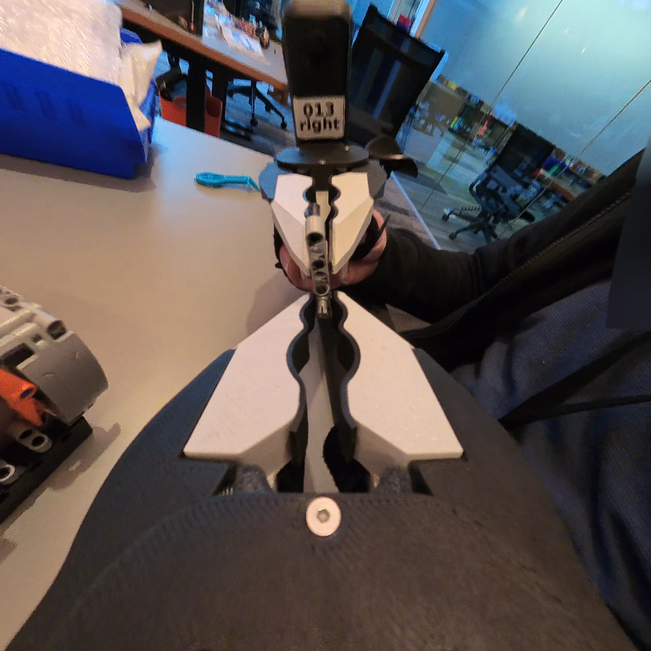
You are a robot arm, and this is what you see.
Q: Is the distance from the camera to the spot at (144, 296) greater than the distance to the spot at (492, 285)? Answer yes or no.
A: no
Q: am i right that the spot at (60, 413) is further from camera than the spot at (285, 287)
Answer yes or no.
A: no
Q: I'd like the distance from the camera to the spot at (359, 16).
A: 393.7cm
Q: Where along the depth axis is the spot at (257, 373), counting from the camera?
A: 8.5cm
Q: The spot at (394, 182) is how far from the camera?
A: 309.6cm
